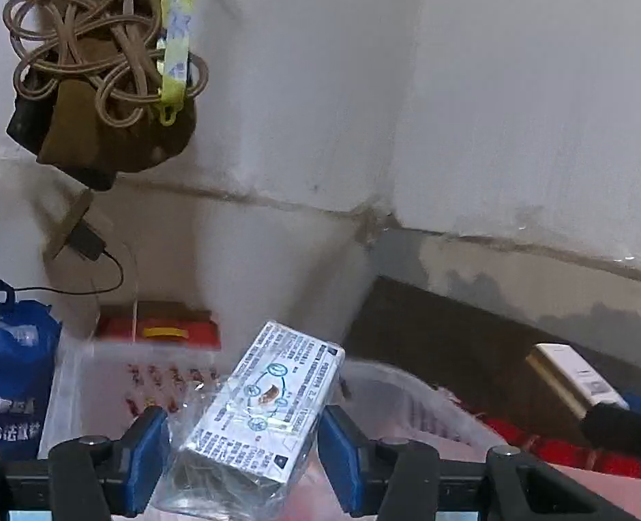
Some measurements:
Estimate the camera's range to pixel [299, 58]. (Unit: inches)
44.3 inches
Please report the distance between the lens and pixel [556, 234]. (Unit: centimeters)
110.1 centimeters
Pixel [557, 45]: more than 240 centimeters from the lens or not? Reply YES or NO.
NO
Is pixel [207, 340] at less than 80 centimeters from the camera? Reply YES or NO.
NO
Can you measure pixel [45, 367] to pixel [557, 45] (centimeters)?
132.7 centimeters
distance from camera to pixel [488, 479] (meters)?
0.095 meters
